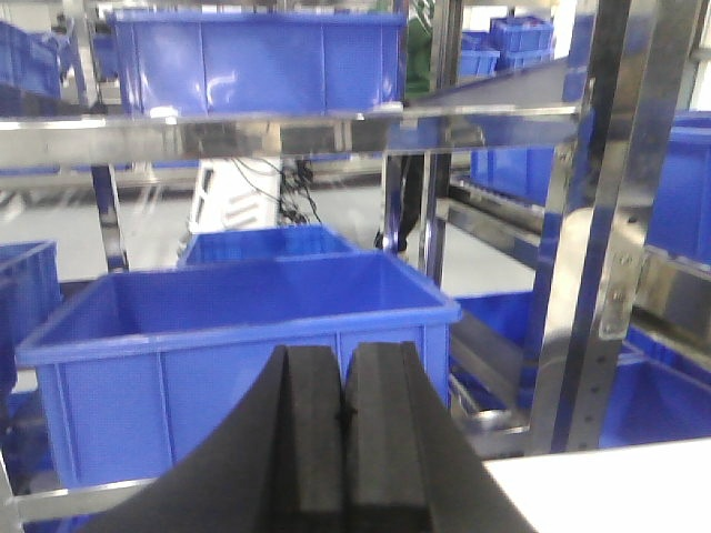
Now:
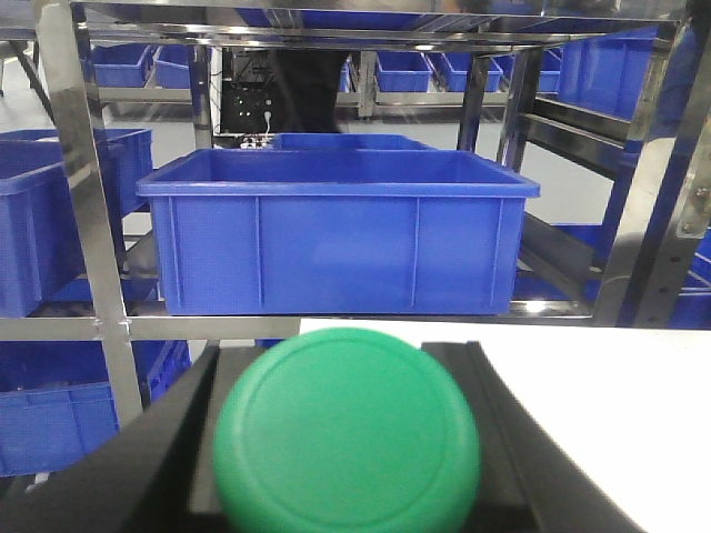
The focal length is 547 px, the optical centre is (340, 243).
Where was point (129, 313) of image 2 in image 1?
[17, 492]
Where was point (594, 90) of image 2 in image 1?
[504, 169]
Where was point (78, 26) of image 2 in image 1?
out of view
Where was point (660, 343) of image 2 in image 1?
[600, 470]
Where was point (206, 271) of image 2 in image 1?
[105, 441]
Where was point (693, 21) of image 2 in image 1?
[587, 140]
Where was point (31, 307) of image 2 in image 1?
out of view
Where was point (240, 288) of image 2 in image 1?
[147, 454]
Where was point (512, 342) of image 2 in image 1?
hidden
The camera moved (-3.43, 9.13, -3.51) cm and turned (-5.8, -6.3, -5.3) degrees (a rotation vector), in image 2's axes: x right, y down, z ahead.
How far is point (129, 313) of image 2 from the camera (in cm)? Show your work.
In image 1: (17, 492)
Lens distortion: small
Corrected for the turn = (17, 492) rotated by (5.8, 6.3, 5.3) degrees = (86, 391)
Parallax in y = 391 − 313 = 78 px
Pixels from centre = 391 − 243 = 148 px
Depth = (focal length × move down − pixels from centre × move ahead) ÷ parallax = (547 × 9.13 − 148 × (-3.51)) ÷ 78 = (4994.11 − (-519.48)) ÷ 78 = 5513.59 ÷ 78 = 70.7 cm
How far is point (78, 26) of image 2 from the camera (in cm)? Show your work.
In image 1: out of view, so can't triangulate
Depth ≈ 56.3 cm
